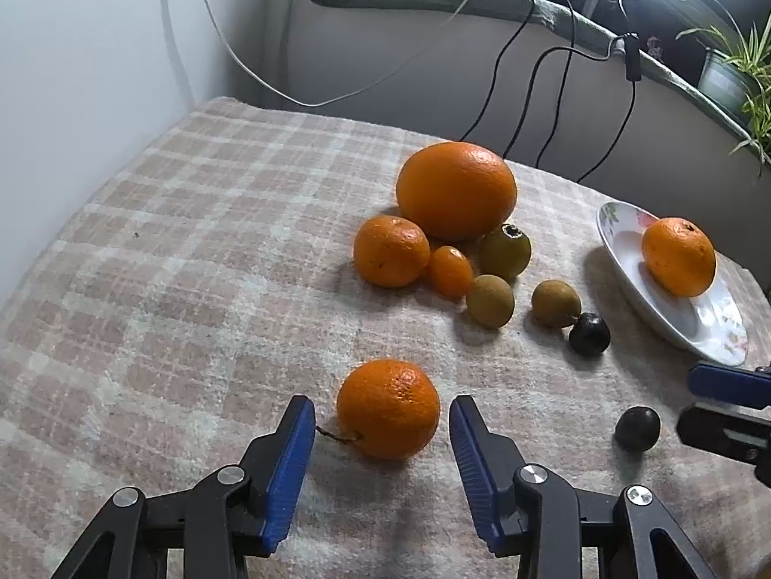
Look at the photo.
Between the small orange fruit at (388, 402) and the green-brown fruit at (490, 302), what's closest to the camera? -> small orange fruit
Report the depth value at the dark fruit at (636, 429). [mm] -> 139
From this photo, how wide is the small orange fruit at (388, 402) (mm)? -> 35
